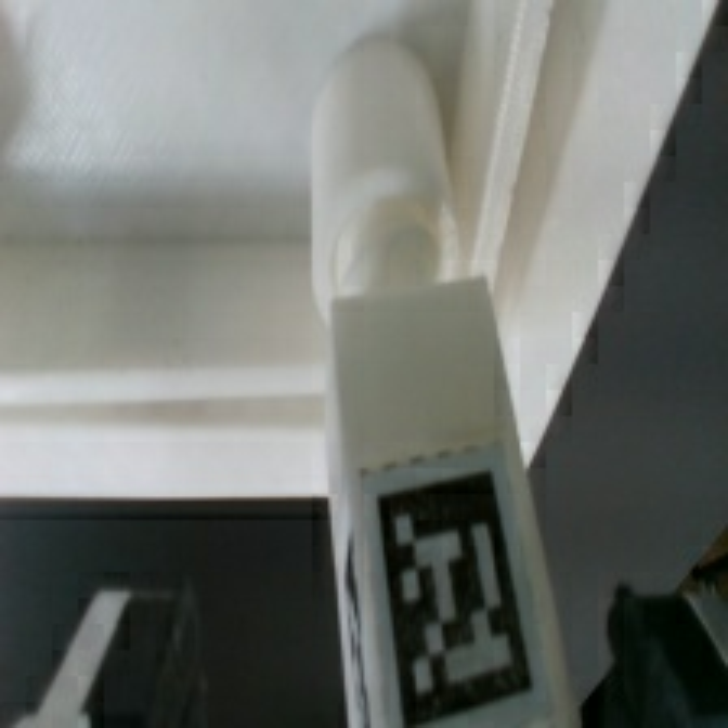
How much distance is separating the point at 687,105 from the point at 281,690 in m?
0.265

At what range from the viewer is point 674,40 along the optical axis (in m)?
0.094

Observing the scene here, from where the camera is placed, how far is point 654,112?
0.101m

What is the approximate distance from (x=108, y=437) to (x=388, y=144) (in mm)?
84

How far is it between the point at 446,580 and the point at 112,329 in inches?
3.77

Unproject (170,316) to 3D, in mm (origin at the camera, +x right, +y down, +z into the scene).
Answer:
(-52, -6, 135)

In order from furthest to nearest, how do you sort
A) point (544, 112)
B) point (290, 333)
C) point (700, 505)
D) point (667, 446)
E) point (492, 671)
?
point (700, 505) → point (667, 446) → point (290, 333) → point (544, 112) → point (492, 671)

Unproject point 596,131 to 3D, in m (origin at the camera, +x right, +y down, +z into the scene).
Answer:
(0.045, -0.025, 0.103)

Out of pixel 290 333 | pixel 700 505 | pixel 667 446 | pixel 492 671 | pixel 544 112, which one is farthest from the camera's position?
pixel 700 505

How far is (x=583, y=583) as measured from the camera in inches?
10.64

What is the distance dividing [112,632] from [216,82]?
7.7cm

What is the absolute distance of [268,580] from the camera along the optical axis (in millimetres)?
242

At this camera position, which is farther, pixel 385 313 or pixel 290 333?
pixel 290 333

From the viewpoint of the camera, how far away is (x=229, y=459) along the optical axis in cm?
14.0

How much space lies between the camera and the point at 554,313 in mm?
127

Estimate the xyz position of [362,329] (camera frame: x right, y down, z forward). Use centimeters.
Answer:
(-0.1, -0.3, 9.2)

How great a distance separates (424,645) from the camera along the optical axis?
7.8cm

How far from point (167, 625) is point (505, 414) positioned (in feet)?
0.191

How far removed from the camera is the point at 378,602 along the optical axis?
0.079 meters

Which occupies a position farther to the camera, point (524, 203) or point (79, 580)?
point (79, 580)

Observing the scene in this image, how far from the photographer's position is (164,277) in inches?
5.50

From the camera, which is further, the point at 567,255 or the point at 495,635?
the point at 567,255

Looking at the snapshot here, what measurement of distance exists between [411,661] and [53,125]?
11.1 cm
